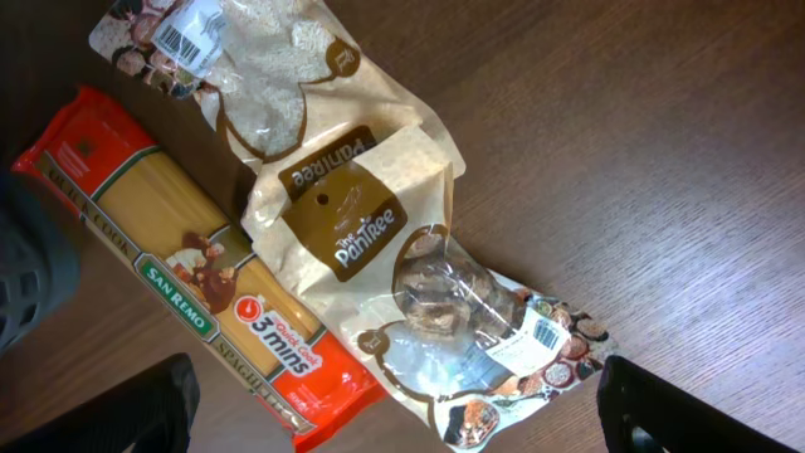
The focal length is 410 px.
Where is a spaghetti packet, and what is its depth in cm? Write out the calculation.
Location: (96, 159)
Edges: (51, 122), (350, 418)
Span in pixels = √((350 - 51)² + (418 - 122)²) = 421 px
Physical span ≈ 30.4 cm
Distance from the camera = focal length × physical span / span in pixels = 410 × 30.4 / 421 = 29.6 cm
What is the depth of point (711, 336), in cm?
29.8
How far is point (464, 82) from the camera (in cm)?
28.3
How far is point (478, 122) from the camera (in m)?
0.287
